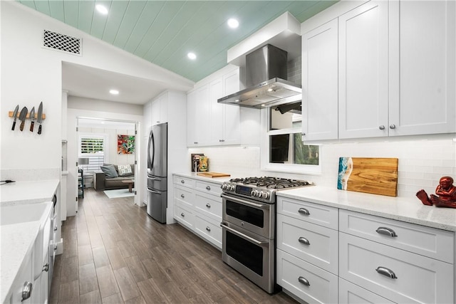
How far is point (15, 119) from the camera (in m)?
2.55
